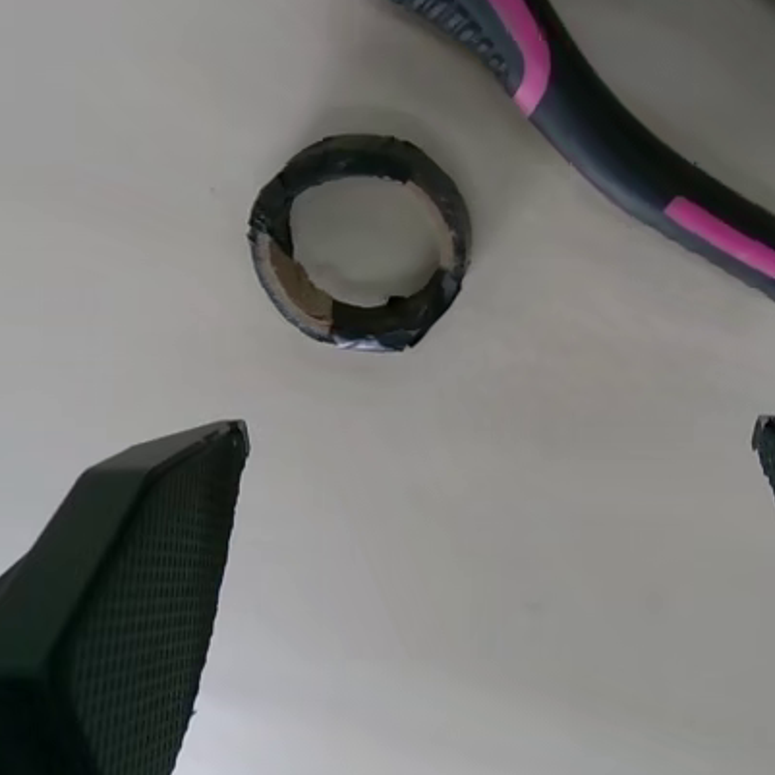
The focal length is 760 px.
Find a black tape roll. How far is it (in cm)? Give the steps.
Location: (393, 327)
Endpoints: (286, 166), (437, 317)
Size in pixels = sqrt((437 - 286)**2 + (317 - 166)**2) = 214 px
Actual size ~ 3.9 cm
Depth = focal length * actual size / size in pixels = 760 * 3.9 / 214 = 13.9 cm
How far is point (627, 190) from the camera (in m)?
0.13
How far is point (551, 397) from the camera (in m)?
0.16
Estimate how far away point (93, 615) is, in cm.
6.1
